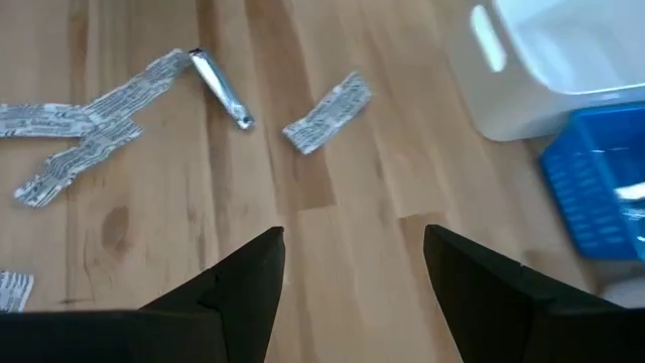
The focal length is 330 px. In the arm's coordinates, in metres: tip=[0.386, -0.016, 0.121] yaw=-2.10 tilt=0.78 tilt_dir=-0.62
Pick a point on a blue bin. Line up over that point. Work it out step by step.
Blue bin: pixel (592, 161)
Spot straight below the gripper: (329, 281)
Gap right in the picture ≈ 0.182 m
Gap up in the picture ≈ 0.077 m
Picture right, in the arm's axes = (cos(yaw), sin(yaw)) = (cos(-2.10), sin(-2.10)) = (-0.505, -0.863)
Picture up, in the arm's axes = (-sin(yaw), cos(yaw)) = (0.863, -0.505)
Move = gap right × picture right + gap up × picture up = 0.182 × (-0.505, -0.863) + 0.077 × (0.863, -0.505) = (-0.025, -0.196) m
Target = tip + move = (0.386, -0.016) + (-0.025, -0.196) = (0.361, -0.212) m
Distance to move = √((-0.025)² + (-0.196)²) = 0.198 m
Lined up before the move (within 0.02 m)? 0.198 ≥ 0.02, so no
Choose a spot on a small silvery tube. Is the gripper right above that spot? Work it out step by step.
Small silvery tube: pixel (205, 64)
Spot straight below the gripper: (329, 281)
Gap right in the picture ≈ -0.102 m
Gap up in the picture ≈ 0.163 m
Picture right, in the arm's axes = (cos(yaw), sin(yaw)) = (cos(-2.10), sin(-2.10)) = (-0.505, -0.863)
Picture up, in the arm's axes = (-sin(yaw), cos(yaw)) = (0.863, -0.505)
Move = gap right × picture right + gap up × picture up = -0.102 × (-0.505, -0.863) + 0.163 × (0.863, -0.505) = (0.192, 0.006) m
Target = tip + move = (0.386, -0.016) + (0.192, 0.006) = (0.578, -0.010) m
Distance to move = √(0.192² + 0.006²) = 0.192 m
Lined up (within 0.02 m)? 0.192 ≥ 0.02, so no
